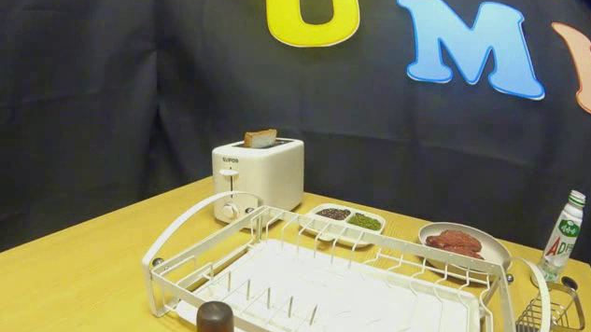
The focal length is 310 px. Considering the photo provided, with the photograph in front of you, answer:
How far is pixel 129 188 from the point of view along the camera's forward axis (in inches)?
37.43

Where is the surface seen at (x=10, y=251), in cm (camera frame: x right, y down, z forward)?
(-52.8, 16.3, 36.8)

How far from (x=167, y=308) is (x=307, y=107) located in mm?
676

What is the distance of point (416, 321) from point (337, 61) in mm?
704

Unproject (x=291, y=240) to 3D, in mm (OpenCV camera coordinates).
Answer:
(-4, 153, 541)

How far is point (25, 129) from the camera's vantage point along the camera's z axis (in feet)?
1.977

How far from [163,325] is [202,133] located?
0.799m

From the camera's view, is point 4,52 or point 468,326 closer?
point 468,326

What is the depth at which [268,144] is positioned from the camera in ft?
2.171

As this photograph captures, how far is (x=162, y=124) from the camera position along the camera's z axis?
3.411ft

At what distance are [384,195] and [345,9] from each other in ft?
1.910

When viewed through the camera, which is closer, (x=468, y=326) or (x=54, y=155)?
(x=468, y=326)

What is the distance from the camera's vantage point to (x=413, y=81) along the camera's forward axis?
708 mm

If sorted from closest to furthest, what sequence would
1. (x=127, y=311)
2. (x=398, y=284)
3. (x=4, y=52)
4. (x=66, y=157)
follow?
1. (x=127, y=311)
2. (x=398, y=284)
3. (x=4, y=52)
4. (x=66, y=157)

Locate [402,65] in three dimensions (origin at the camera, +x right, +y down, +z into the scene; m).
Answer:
(0.285, -0.298, 0.712)

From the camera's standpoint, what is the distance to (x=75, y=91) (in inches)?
28.46

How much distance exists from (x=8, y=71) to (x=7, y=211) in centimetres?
47.4

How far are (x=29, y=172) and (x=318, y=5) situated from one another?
991 mm

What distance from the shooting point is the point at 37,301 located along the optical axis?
0.256 meters

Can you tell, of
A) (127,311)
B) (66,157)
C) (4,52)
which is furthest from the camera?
(66,157)

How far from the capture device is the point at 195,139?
995mm

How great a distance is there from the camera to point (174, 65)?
38.14 inches

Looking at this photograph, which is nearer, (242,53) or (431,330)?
(431,330)
